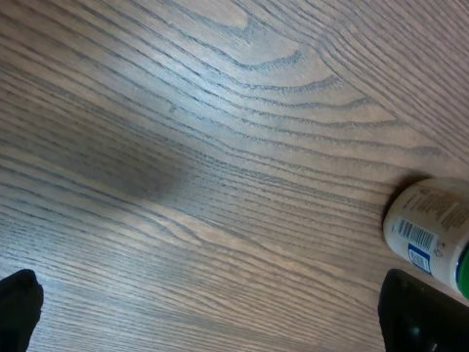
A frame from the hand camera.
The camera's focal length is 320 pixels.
**Estimate how much forward motion is left before the fingertips come level with the barcode label seen at (412,233).
A. 4.4 inches B. 2.8 inches**
A

**Which way is the barcode label seen at (412,233) from the gripper, left or right?
A. left B. right**
B

